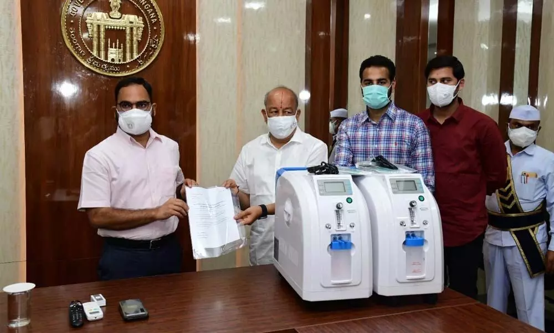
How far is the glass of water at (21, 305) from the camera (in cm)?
133.4
